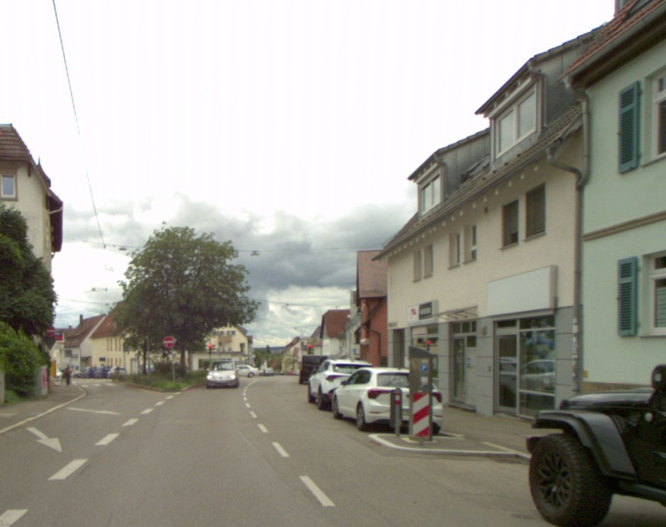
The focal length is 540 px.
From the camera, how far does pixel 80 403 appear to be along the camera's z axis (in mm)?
20791

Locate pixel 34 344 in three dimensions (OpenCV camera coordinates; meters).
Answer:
(-14.41, 3.59, 23.58)

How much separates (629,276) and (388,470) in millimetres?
5922

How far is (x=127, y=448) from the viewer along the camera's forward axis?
380 inches

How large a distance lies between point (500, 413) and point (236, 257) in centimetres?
2515

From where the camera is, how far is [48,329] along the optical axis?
2495 centimetres

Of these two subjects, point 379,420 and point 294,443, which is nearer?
point 294,443

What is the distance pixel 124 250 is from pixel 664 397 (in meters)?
36.3

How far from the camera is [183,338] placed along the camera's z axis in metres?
34.6

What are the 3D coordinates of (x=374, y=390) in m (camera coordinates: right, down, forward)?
(0.82, 2.76, 12.22)

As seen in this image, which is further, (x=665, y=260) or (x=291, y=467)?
(x=665, y=260)

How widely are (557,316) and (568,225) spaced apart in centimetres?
194

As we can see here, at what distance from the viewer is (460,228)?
62.5ft

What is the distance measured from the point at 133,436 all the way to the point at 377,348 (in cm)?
2631

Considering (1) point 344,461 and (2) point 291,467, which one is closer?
(2) point 291,467

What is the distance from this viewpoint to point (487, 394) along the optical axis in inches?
655

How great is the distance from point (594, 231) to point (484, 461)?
17.6ft

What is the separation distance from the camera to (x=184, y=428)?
12.5m

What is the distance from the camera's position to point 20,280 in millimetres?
23411

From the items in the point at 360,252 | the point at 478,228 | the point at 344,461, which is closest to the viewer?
the point at 344,461

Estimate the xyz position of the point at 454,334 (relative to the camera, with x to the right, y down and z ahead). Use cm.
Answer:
(365, 242, 1937)

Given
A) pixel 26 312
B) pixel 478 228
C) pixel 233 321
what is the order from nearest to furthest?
pixel 478 228 < pixel 26 312 < pixel 233 321

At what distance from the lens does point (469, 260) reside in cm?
1857
